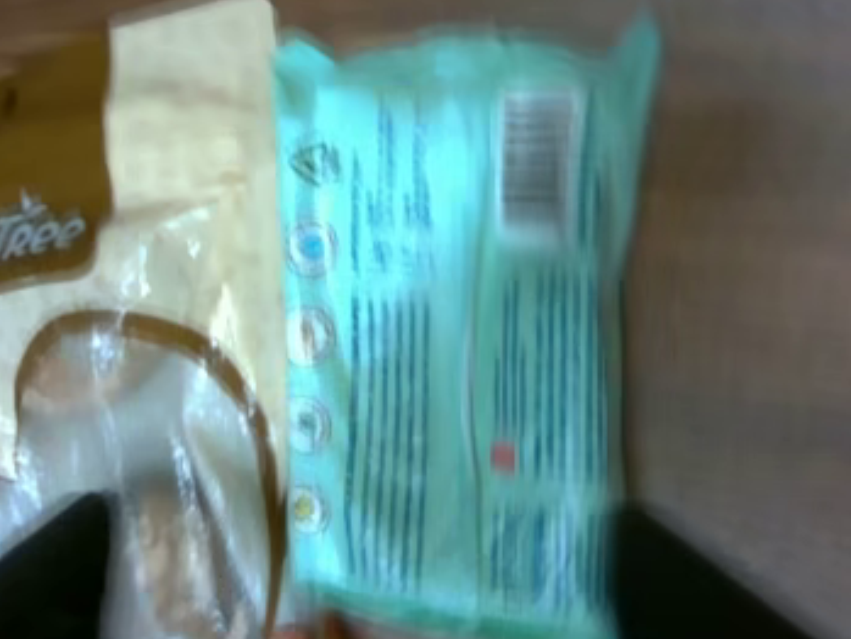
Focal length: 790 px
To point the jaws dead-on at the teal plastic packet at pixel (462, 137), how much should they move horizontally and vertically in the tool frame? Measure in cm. 1.8 centimetres right and 2.8 centimetres up
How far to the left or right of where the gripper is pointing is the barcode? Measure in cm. 3.1 centimetres right
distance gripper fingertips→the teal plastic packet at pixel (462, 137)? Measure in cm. 7.9 centimetres
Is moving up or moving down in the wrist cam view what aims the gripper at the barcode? up
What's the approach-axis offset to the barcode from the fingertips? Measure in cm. 6.7 centimetres
